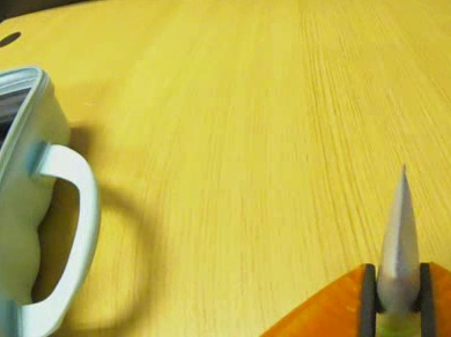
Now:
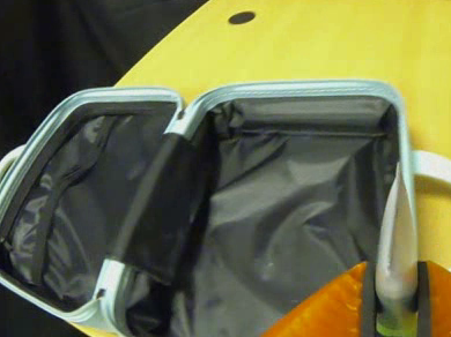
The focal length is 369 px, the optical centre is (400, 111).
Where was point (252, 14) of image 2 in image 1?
[18, 34]
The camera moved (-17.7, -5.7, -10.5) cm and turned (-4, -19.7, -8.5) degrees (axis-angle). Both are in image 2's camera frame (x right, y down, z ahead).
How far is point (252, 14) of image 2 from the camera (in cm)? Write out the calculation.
Match in image 1: (18, 34)
Lens distortion: too large to triangulate
Depth ~ 66.2 cm
